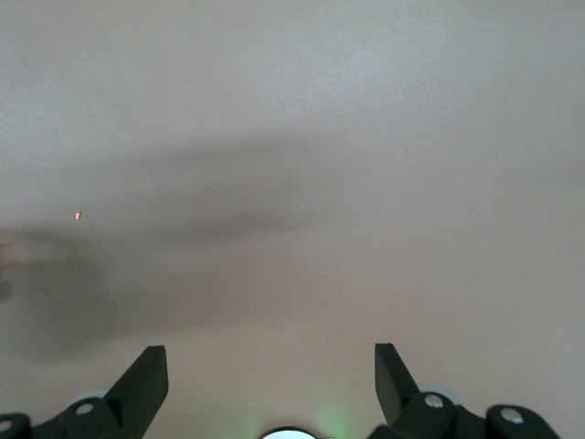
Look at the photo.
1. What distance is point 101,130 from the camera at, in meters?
Maybe 0.512m.
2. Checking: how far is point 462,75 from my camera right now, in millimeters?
It's about 493mm away.
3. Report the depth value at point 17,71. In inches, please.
Roughly 19.1in.
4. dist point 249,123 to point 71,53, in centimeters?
Straight line: 25.8cm.
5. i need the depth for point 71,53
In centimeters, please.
Approximately 47.9cm.
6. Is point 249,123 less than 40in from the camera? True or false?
true
